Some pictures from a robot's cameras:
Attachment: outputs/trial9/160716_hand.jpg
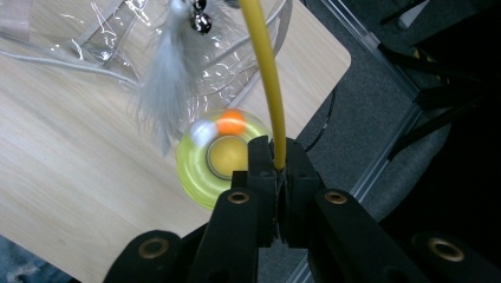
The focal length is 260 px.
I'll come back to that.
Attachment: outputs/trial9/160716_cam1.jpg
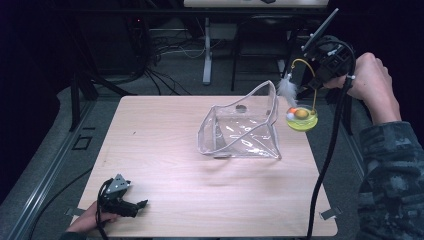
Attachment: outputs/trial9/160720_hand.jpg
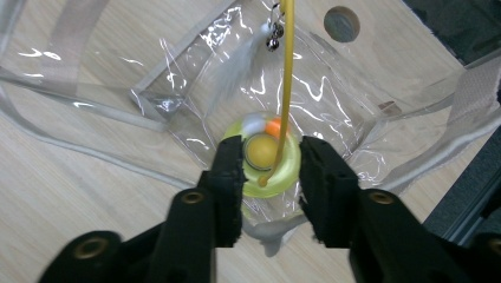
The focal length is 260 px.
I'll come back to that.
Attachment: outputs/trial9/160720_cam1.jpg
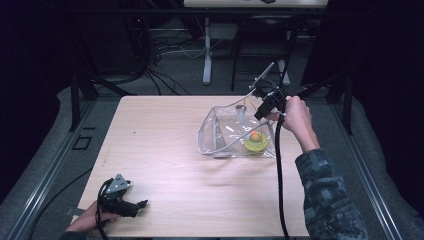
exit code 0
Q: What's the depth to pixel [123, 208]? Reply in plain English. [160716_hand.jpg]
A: 399mm from the camera.
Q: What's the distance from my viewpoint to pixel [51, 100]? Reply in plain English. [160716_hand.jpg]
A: That's 376mm.
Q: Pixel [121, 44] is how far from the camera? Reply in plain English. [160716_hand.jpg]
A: 401mm, roughly.
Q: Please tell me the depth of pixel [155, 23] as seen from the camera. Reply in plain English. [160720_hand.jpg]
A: The depth is 301mm.
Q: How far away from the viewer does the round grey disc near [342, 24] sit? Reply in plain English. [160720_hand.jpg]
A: Roughly 331mm.
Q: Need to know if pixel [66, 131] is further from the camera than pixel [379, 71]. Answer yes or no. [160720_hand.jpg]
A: no
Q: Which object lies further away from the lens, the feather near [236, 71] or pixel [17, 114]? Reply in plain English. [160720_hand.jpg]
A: The feather near [236, 71], by depth.
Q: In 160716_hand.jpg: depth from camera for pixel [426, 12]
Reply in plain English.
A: 1339mm or so.
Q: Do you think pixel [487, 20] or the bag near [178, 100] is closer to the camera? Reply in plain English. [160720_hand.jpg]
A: The nearer one is the bag near [178, 100].
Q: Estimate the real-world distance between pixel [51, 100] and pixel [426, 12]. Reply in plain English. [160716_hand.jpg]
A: Roughly 1671mm in a straight line.
